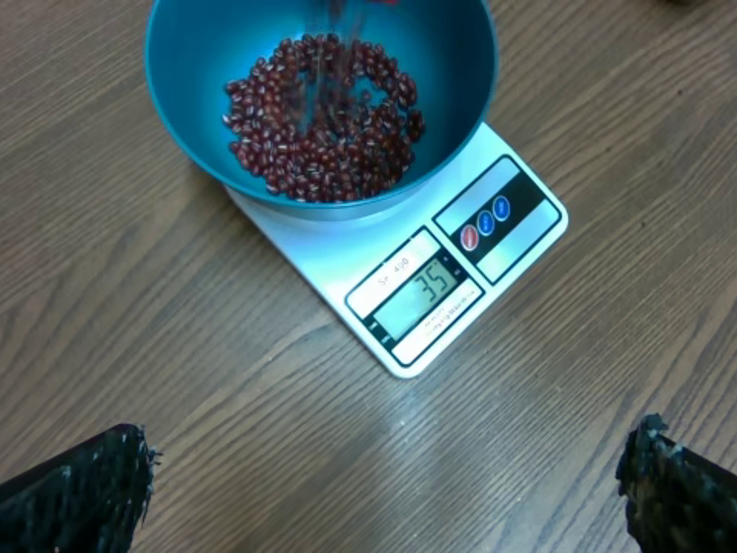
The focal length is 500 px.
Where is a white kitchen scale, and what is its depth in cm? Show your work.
Position in the image: (410, 268)
Edges: (316, 289), (492, 129)
Size in the image = sqrt((492 - 316)^2 + (289 - 129)^2) = 238 px
Actual size: about 15.1 cm
Distance from the camera = focal length * actual size / size in the image = 500 * 15.1 / 238 = 31.7 cm
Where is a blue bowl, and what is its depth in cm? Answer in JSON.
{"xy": [209, 36], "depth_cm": 27.0}
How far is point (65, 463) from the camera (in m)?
0.075
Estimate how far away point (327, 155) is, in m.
0.279
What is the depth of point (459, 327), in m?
0.296
